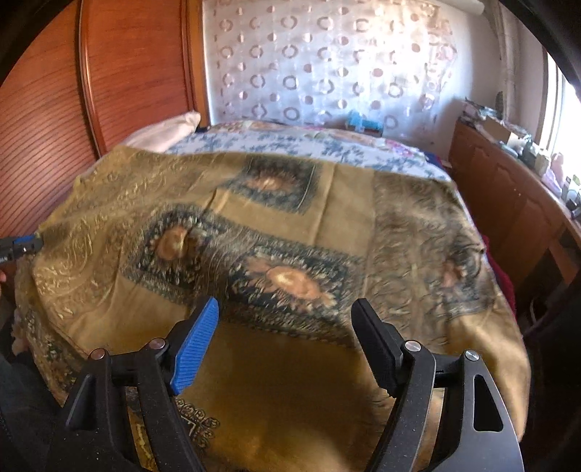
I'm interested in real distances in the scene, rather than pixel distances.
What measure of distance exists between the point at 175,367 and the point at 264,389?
0.059m

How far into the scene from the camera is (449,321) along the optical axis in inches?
4.64

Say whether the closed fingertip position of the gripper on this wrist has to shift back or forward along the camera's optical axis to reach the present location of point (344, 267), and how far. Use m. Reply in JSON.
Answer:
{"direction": "forward", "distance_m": 0.036}

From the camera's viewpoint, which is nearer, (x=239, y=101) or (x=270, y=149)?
(x=270, y=149)

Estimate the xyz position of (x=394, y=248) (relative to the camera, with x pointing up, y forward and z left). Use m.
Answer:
(-0.006, 0.173, -0.094)

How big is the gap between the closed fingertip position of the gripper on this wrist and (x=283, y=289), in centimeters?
1.7

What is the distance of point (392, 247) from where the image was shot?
17.4cm

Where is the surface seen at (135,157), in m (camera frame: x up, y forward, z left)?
(0.146, 0.311, 0.262)

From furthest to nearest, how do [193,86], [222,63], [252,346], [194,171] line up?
[222,63] → [193,86] → [194,171] → [252,346]

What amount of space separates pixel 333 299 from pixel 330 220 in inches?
3.40

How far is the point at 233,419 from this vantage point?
0.087 meters

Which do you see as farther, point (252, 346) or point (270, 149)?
point (270, 149)

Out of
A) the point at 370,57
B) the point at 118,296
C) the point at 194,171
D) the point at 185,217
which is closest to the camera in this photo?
the point at 118,296

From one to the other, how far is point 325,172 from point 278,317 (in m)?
0.193

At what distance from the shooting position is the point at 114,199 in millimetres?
235

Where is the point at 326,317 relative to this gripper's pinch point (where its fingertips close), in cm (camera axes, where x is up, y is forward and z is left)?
(-1.1, 0.3, -2.6)

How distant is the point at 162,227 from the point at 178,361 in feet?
0.473

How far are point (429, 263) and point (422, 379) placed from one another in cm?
13.3

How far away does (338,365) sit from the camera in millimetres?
109

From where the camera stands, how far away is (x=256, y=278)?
14.7 cm

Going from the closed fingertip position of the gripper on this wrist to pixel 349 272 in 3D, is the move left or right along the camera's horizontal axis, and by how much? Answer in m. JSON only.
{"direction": "right", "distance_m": 0.048}

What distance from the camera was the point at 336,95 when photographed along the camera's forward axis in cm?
164.9

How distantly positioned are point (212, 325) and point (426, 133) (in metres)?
2.222

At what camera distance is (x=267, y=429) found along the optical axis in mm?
84

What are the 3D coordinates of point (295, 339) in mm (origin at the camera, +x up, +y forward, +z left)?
(-57, 121, -6)

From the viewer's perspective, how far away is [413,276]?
15.1cm

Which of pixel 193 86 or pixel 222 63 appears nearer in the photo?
pixel 193 86
